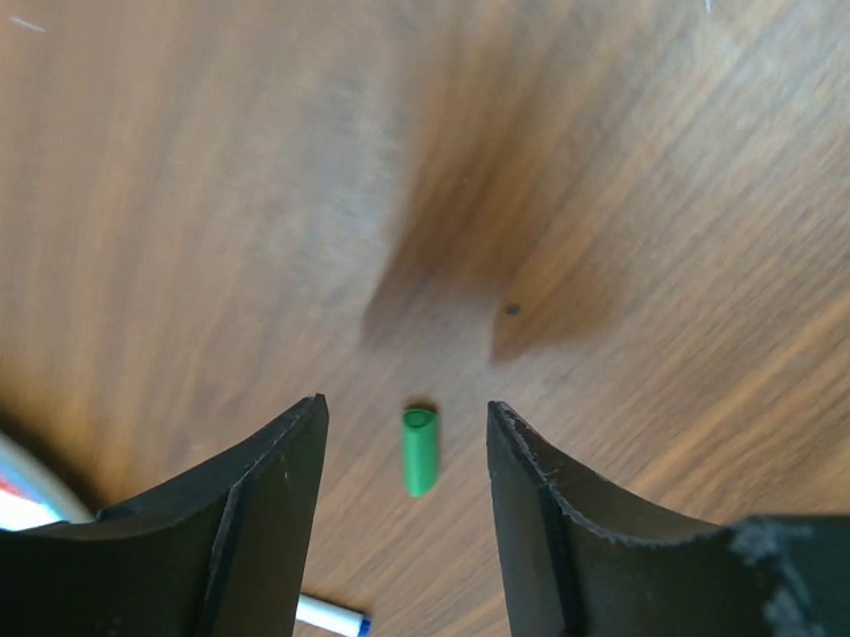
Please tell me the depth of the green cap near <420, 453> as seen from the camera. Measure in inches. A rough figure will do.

7 inches

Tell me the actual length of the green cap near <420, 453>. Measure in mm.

34 millimeters

